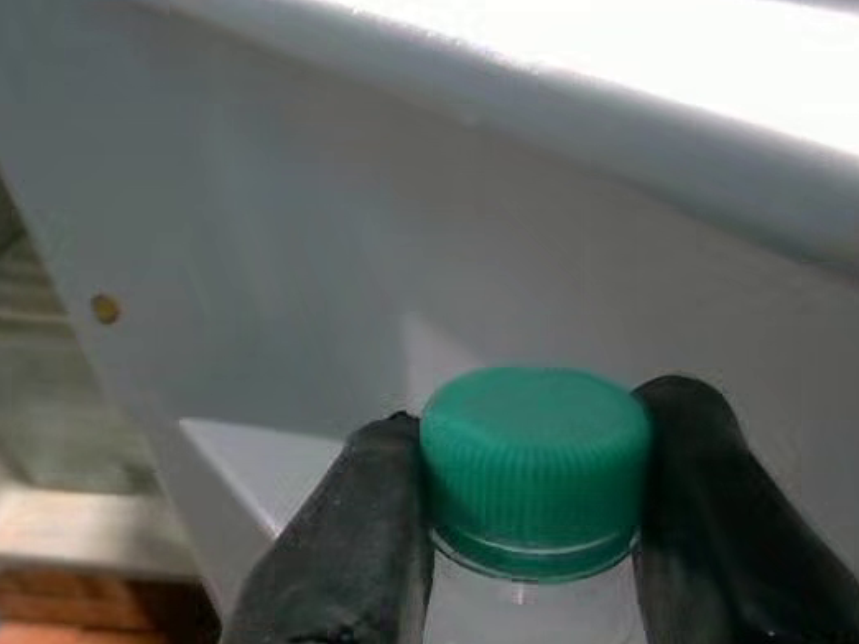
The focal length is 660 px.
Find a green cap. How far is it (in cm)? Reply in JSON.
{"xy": [535, 450], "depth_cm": 7.5}
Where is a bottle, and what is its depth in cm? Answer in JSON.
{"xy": [535, 541], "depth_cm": 7.8}
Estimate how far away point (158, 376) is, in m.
0.310
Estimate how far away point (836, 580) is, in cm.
6.2
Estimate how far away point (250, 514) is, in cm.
27.3
